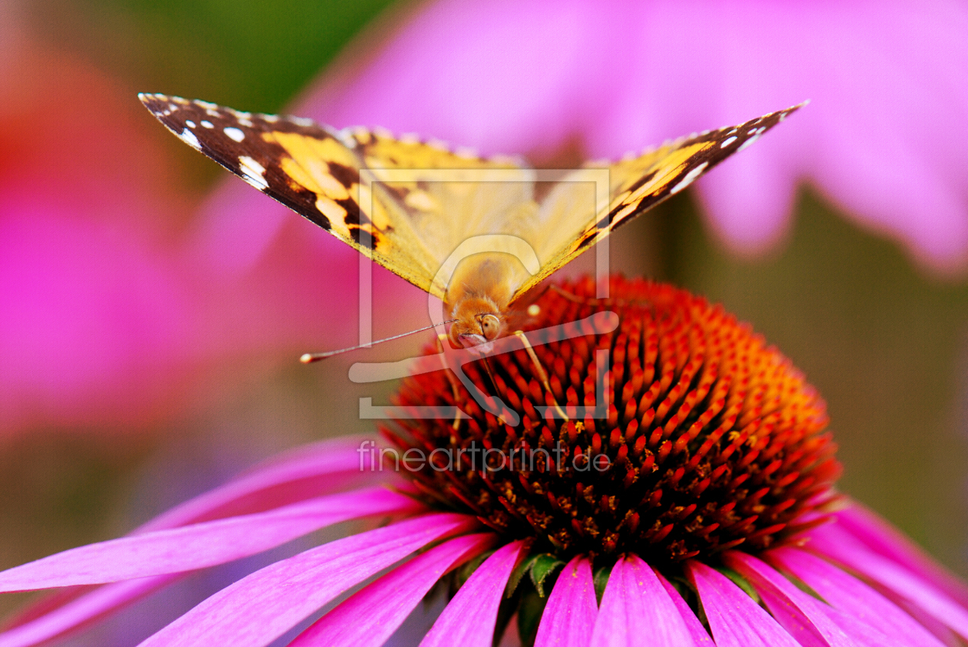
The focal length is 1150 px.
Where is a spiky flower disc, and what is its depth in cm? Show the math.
Pixel: (644, 447)
Endpoints: (388, 427), (830, 439)
Apparent size = √((830 − 388)² + (439 − 427)²) = 442 px
Actual size ≈ 3.2 cm
Depth = focal length × actual size ÷ apparent size = 1150 × 3.2 ÷ 442 = 8.3 cm
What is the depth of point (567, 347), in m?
0.085
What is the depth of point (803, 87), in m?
0.105
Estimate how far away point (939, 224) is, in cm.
10.4
